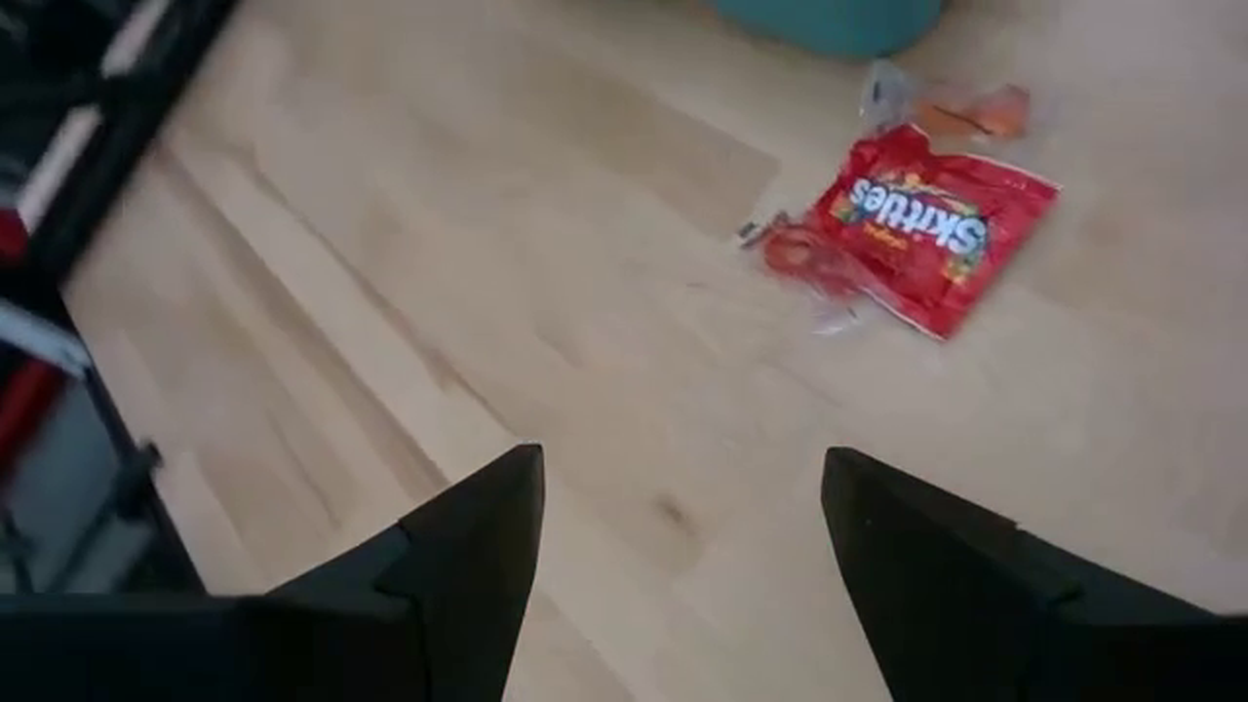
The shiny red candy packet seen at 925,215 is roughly 3 in across.
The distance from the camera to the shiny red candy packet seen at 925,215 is 10 in.
